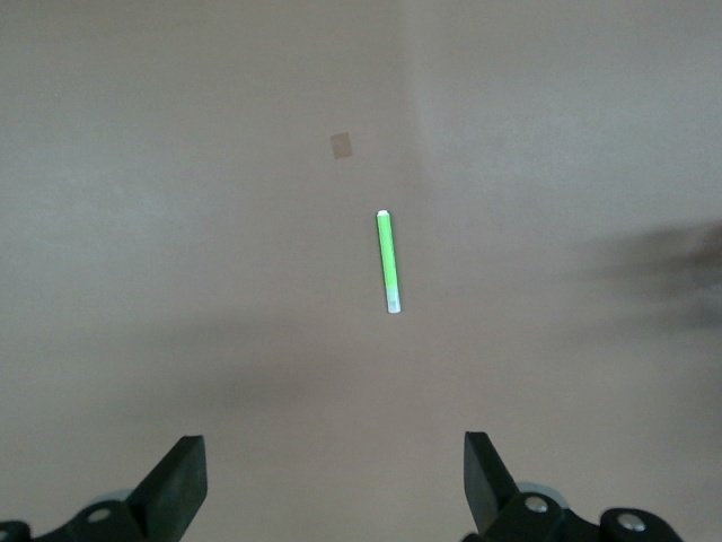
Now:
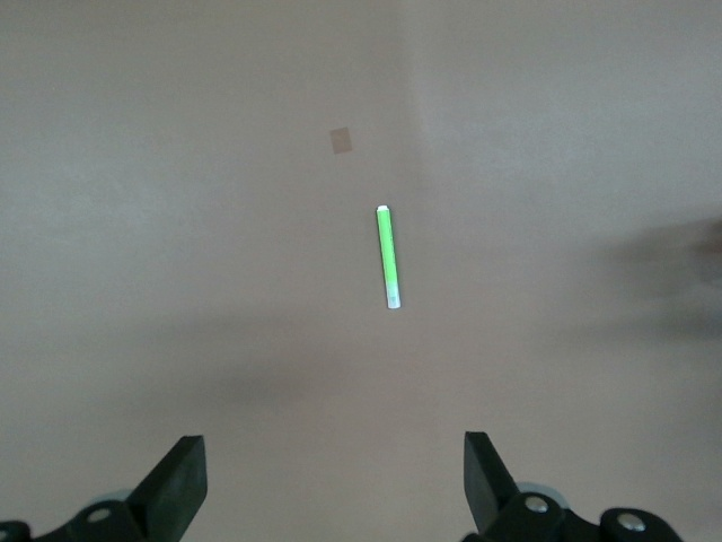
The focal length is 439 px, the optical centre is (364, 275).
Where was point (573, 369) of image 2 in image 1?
[573, 374]
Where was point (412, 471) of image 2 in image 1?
[412, 476]
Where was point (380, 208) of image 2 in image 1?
[380, 213]
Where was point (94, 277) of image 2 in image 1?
[95, 281]
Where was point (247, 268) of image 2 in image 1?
[248, 272]
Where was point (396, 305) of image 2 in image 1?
[396, 309]
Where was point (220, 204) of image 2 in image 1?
[221, 209]
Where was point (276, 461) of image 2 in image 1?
[277, 465]
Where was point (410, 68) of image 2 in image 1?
[410, 74]
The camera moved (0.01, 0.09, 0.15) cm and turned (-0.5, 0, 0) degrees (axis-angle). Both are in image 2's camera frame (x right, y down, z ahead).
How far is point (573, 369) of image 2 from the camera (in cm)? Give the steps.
In image 1: (573, 374)
Lens distortion: small
With the camera's turn undone = (573, 374) rotated by (0.5, 0, 0) degrees = (573, 370)
Disparity in y = 370 - 369 = 1 px, too small to triangulate
Depth by eye ≈ 57.9 cm
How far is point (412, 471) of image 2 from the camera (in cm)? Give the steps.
In image 1: (412, 476)
Lens distortion: small
With the camera's turn undone = (412, 476) rotated by (0.5, 0, 0) degrees = (412, 471)
Disparity in x = 412 - 412 = 0 px, too small to triangulate
Depth by eye ≈ 60.1 cm
